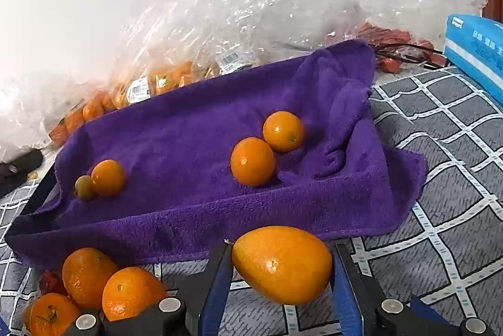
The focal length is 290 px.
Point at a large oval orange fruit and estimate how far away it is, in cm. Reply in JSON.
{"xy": [282, 264], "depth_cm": 10.0}
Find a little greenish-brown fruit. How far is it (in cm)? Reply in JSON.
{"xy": [84, 187], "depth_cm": 22.8}
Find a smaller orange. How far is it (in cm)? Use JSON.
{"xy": [108, 178], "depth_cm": 22.2}
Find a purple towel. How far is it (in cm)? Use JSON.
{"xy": [201, 141], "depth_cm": 26.9}
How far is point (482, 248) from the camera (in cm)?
12.0
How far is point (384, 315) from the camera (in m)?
0.07
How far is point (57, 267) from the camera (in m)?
0.17
